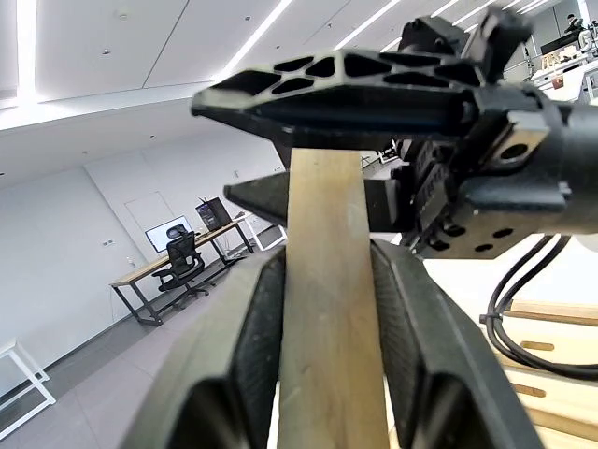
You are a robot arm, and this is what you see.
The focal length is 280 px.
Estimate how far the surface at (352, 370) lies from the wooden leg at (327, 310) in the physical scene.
1.7 cm

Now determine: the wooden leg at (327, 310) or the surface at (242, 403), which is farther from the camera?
the wooden leg at (327, 310)

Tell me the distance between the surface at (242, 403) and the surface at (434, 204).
10.6 cm

